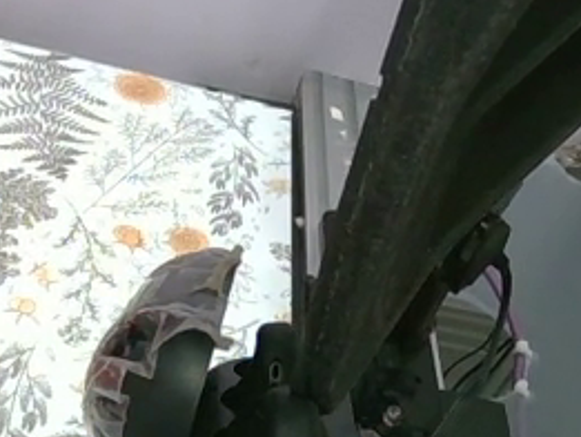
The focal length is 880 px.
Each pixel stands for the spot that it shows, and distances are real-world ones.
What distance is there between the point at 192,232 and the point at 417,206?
1.608 feet

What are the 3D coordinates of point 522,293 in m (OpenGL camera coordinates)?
(0.170, -0.056, -0.643)

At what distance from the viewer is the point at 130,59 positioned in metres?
0.762

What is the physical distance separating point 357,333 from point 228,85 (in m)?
0.693

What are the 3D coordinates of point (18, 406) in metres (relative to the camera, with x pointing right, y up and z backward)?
(-0.141, -0.097, -0.442)

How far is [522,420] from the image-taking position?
1.776ft

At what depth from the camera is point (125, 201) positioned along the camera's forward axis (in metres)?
0.593

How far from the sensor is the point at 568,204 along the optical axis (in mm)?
758

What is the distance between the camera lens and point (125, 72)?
0.714m

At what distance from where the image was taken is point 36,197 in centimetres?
57.2

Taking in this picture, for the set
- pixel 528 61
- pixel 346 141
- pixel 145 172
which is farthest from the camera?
pixel 346 141

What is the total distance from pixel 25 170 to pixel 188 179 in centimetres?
11.2

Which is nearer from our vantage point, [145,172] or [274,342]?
[274,342]

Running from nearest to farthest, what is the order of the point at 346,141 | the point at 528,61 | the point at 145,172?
the point at 528,61
the point at 145,172
the point at 346,141

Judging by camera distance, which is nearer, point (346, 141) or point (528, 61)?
point (528, 61)

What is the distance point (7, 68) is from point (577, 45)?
1.971 ft

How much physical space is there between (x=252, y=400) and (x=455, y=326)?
0.499m

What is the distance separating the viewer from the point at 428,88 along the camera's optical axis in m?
0.098

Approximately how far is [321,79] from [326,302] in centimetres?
69.0

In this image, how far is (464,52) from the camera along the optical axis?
0.315ft

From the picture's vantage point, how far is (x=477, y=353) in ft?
1.877

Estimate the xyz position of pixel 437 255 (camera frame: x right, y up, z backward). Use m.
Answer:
(0.021, -0.005, -0.124)

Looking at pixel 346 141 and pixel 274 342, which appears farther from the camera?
pixel 346 141
